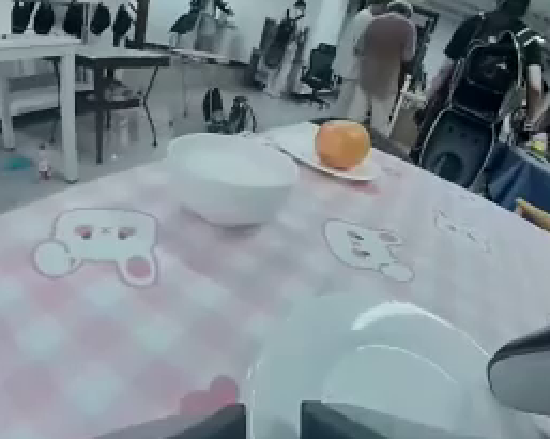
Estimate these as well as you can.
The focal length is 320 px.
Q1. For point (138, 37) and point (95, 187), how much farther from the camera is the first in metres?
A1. 5.20 m

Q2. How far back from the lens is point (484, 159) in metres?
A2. 1.51 m

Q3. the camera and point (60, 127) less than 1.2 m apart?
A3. No

